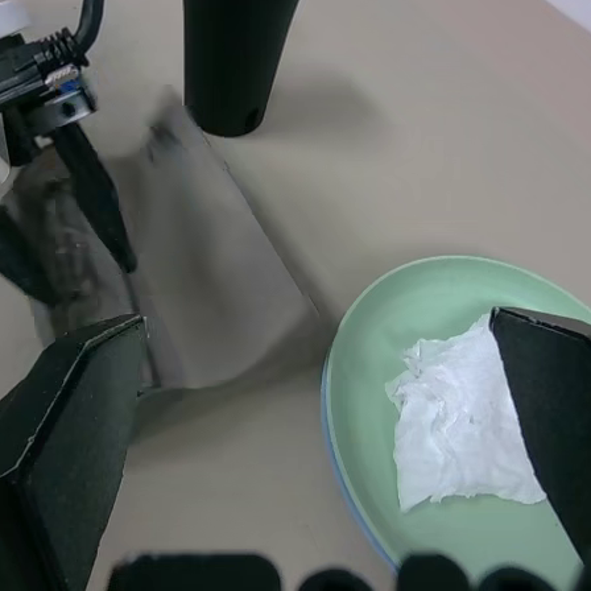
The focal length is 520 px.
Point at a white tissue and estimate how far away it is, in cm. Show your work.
Pixel: (458, 432)
Edges: (422, 340), (471, 495)
Apparent size = sqrt((471 - 422)**2 + (495 - 340)**2) = 163 px
Actual size ~ 8.0 cm
Depth = focal length * actual size / apparent size = 520 * 8.0 / 163 = 25.5 cm
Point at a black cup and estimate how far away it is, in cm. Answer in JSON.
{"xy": [242, 0], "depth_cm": 29.1}
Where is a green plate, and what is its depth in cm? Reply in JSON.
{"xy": [434, 297], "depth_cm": 30.7}
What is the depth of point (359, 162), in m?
0.387
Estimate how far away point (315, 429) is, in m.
0.264
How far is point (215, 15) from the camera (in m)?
0.302
